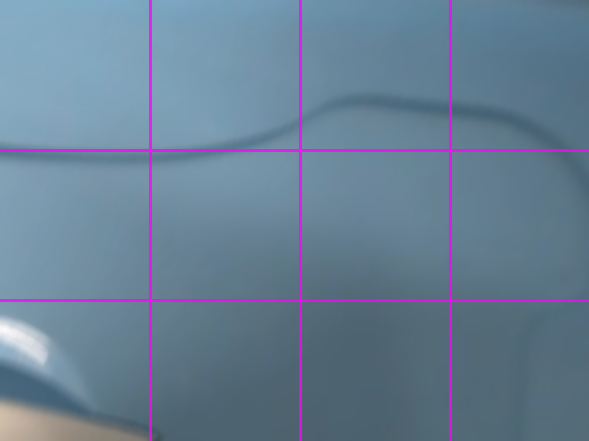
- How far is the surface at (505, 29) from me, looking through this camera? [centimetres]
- around 14.3 cm
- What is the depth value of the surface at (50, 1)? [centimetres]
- around 12.7 cm
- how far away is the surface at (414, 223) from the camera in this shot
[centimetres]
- around 12.6 cm
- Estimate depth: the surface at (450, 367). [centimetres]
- around 11.9 cm
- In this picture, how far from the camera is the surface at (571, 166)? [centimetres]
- around 13.7 cm
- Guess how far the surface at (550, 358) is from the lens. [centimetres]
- around 12.4 cm
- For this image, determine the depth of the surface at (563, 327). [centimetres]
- around 12.6 cm
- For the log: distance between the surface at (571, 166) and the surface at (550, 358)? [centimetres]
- around 3.4 cm
